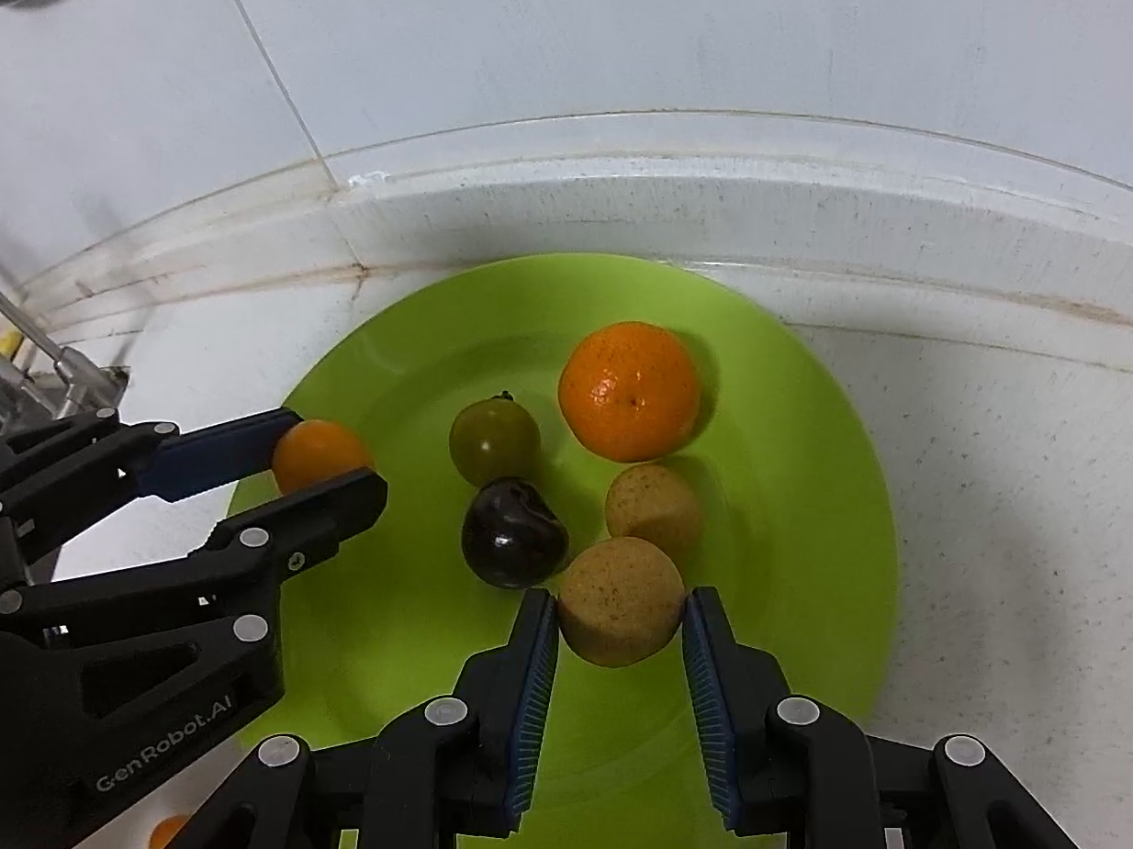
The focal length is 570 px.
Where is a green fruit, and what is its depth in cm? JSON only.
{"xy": [497, 436], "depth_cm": 15.9}
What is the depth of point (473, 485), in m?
0.166
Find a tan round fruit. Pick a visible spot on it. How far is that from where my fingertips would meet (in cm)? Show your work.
Where the fingertips would meet: pixel (623, 608), depth ≈ 12.9 cm
Tan round fruit: pixel (619, 589), depth ≈ 10.8 cm
Ahead = object depth − fingertip depth = 10.8 − 12.9 = -2.1 cm
Right of the fingertips ≈ -0.1 cm
Down from the fingertips ≈ -1.0 cm
Distance = √(ahead² + right² + down²) = √((-2.1)² + (-0.1)² + (-1.0)²) = 2.3 cm
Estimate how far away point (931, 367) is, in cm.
18.0
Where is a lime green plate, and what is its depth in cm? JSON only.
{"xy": [619, 838], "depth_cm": 11.5}
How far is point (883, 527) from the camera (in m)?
0.136
